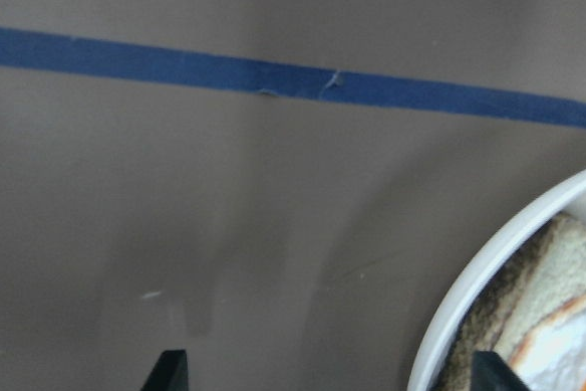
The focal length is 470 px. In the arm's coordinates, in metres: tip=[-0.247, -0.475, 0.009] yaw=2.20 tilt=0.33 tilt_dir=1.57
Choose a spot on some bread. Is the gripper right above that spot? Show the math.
Bread: pixel (560, 265)
Where the gripper would land: (310, 333)
Gap right in the picture ≈ 0.088 m
Gap up in the picture ≈ 0.025 m
Picture right, in the arm's axes = (cos(yaw), sin(yaw)) = (cos(2.20), sin(2.20)) = (-0.589, 0.808)
Picture up, in the arm's axes = (-sin(yaw), cos(yaw)) = (-0.808, -0.589)
Move = gap right × picture right + gap up × picture up = 0.088 × (-0.589, 0.808) + 0.025 × (-0.808, -0.589) = (-0.072, 0.056) m
New position = tip + move = (-0.247, -0.475) + (-0.072, 0.056) = (-0.319, -0.419) m
Length of the move = √((-0.072)² + 0.056²) = 0.091 m
Lined up (within 0.02 m)? 0.091 ≥ 0.02, so no
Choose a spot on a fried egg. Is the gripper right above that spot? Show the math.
Fried egg: pixel (560, 359)
Where the gripper would land: (310, 333)
Gap right in the picture ≈ 0.091 m
Gap up in the picture ≈ -0.012 m
Picture right, in the arm's axes = (cos(yaw), sin(yaw)) = (cos(2.20), sin(2.20)) = (-0.589, 0.808)
Picture up, in the arm's axes = (-sin(yaw), cos(yaw)) = (-0.808, -0.589)
Move = gap right × picture right + gap up × picture up = 0.091 × (-0.589, 0.808) + (-0.012) × (-0.808, -0.589) = (-0.044, 0.081) m
New position = tip + move = (-0.247, -0.475) + (-0.044, 0.081) = (-0.291, -0.394) m
Length of the move = √((-0.044)² + 0.081²) = 0.092 m
Lined up (within 0.02 m)? 0.092 ≥ 0.02, so no
